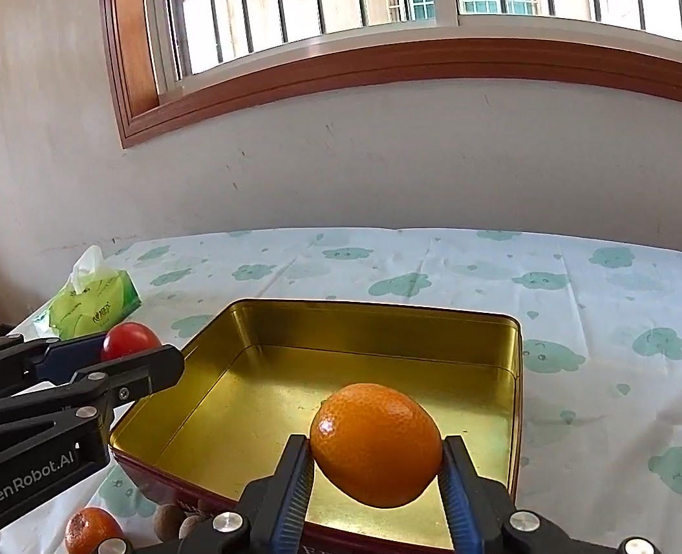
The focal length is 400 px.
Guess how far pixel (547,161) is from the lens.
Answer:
I'd estimate 55.1 cm.
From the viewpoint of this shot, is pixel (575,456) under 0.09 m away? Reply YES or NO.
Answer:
NO
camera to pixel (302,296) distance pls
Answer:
Pixel (302,296) sits about 43.8 cm away.
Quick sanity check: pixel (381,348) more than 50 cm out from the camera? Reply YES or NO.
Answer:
NO
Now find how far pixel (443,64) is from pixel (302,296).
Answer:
Approximately 42.3 cm.
